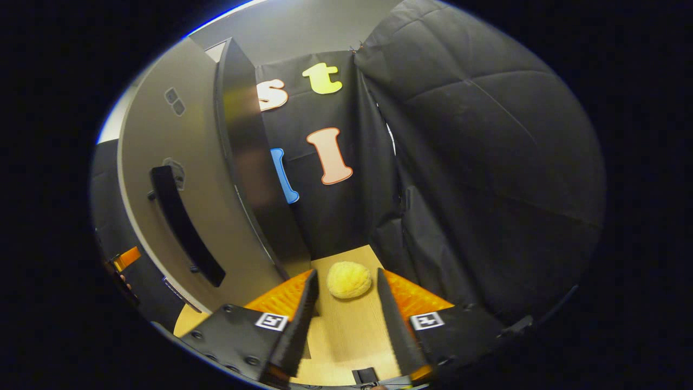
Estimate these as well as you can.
Report the depth value at point (423, 153).
65.1cm
Would you say point (239, 281) is behind point (390, 141), depth-wise, from the camera's view?
Nope
Let me know the depth of point (365, 262).
73.5cm
Which is closer to where the photo was taken from, point (242, 230) or point (282, 303)?
Point (282, 303)
Estimate the distance from the camera to point (230, 209).
26.1cm
